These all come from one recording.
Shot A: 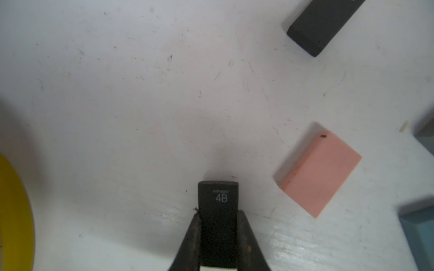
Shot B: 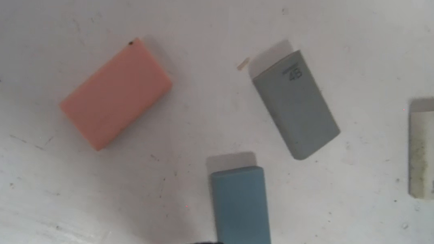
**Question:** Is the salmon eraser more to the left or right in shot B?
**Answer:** left

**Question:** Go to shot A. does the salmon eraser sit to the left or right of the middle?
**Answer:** right

